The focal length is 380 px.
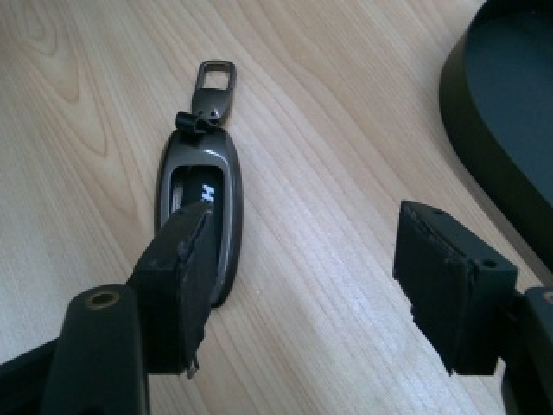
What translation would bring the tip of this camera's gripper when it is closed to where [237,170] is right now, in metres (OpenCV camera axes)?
(-0.027, -0.024, 0.070)

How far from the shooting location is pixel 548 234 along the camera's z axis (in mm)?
179

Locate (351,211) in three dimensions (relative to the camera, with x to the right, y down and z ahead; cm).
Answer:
(3.9, 0.2, 19.6)

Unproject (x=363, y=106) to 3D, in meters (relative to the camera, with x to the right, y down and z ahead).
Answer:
(0.050, -0.058, 0.217)

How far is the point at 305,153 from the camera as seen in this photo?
20.5cm

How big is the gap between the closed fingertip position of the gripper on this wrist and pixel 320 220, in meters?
0.083

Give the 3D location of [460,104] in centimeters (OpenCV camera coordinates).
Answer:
(9.7, -5.4, 19.7)

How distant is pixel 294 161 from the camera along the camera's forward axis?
204mm

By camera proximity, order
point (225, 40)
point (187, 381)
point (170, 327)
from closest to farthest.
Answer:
1. point (170, 327)
2. point (187, 381)
3. point (225, 40)

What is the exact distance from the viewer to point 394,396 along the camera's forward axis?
0.169 m

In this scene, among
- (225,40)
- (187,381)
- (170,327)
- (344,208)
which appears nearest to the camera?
(170,327)

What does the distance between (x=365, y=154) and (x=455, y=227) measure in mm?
126

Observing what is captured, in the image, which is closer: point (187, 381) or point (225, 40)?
point (187, 381)

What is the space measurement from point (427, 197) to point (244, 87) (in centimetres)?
11.9

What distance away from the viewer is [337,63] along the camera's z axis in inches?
8.88

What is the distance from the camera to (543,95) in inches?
8.85

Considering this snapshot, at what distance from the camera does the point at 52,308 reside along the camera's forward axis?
0.174 metres

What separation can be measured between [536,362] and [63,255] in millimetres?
190

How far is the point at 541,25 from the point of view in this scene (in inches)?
9.52

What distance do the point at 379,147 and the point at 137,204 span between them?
133 millimetres

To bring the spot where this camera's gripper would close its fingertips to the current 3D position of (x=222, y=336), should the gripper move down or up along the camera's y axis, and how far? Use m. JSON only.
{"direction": "down", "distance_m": 0.053}

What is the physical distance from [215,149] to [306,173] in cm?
5.1

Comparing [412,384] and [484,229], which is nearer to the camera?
[412,384]

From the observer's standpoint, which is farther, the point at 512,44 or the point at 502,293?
the point at 512,44

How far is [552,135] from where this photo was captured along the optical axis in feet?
0.709

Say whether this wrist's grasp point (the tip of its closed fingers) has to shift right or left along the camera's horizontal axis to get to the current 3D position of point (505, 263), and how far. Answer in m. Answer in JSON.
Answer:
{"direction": "right", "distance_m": 0.036}
